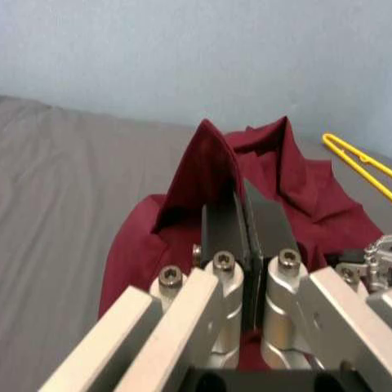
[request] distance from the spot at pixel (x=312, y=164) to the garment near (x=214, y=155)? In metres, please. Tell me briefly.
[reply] Looks like 0.471m.
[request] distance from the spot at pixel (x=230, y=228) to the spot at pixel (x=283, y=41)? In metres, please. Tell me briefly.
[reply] Looks like 0.653m.
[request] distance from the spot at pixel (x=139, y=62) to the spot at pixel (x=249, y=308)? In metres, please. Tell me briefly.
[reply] Looks like 0.547m.
